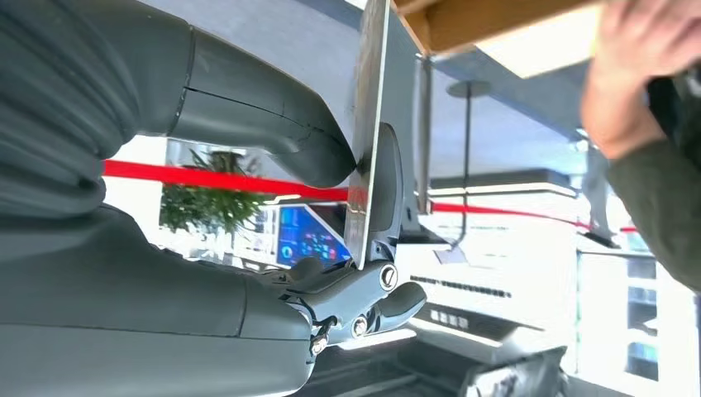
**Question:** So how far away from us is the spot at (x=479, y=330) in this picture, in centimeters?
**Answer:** 535.7 cm from the camera.

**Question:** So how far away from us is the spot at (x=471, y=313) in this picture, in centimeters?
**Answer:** 546.9 cm from the camera.

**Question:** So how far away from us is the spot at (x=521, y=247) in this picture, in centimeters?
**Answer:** 504.2 cm from the camera.

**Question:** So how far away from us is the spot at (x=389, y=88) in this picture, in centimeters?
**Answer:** 130.9 cm from the camera.

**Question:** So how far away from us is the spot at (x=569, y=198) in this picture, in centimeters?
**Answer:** 523.5 cm from the camera.

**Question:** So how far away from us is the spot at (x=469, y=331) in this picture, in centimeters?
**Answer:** 545.4 cm from the camera.

